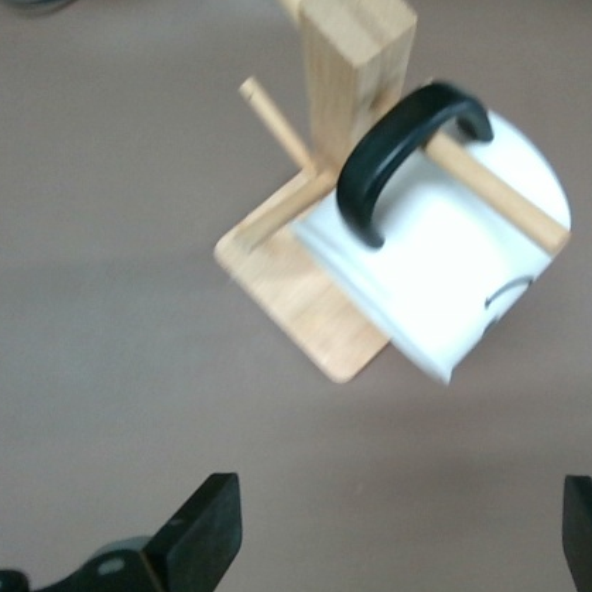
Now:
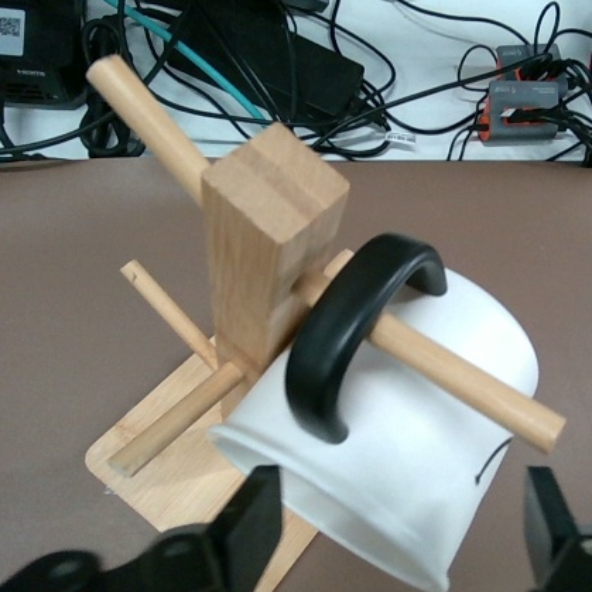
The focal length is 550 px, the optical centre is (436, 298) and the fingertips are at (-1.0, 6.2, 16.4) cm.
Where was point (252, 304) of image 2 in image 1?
[339, 120]
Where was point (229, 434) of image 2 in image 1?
[303, 232]
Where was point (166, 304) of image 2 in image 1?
[276, 118]
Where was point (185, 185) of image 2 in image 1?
[286, 11]
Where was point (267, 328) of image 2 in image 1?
[350, 142]
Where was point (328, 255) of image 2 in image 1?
[401, 81]
